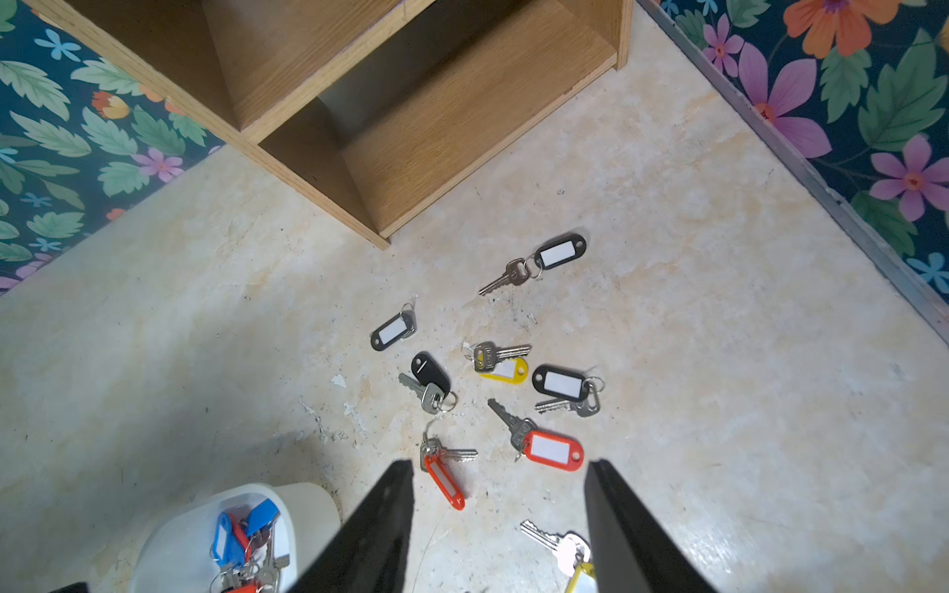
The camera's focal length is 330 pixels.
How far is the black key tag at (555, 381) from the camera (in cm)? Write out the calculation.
Actual size ~ 4.8 cm
Edges: (532, 376), (589, 390)
Apparent size = sqrt((589 - 532)**2 + (390 - 376)**2) = 59 px
Depth = focal length * actual size / apparent size = 330 * 4.8 / 59 = 26.8 cm
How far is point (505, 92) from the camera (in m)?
0.367
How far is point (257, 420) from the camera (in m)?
0.358
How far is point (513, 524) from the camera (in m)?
0.263
